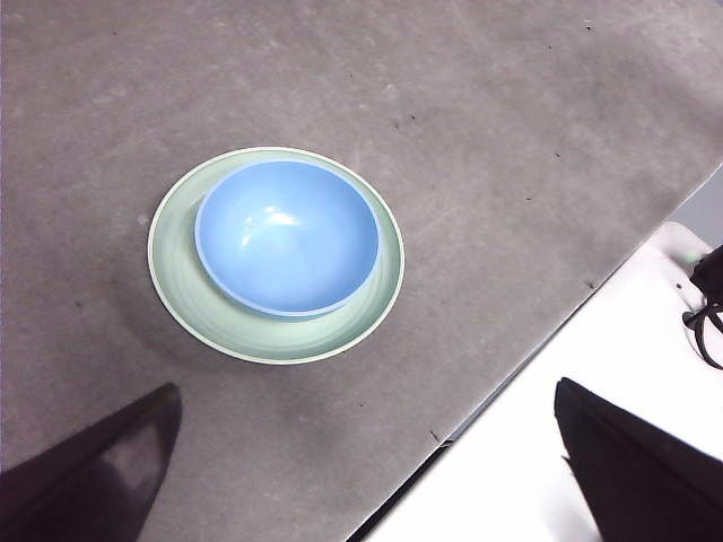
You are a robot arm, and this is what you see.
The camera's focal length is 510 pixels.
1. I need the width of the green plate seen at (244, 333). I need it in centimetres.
20.1
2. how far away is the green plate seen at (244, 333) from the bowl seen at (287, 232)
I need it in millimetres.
101
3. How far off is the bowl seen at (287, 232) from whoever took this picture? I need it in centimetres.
43.8
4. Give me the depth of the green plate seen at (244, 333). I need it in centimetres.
38.0
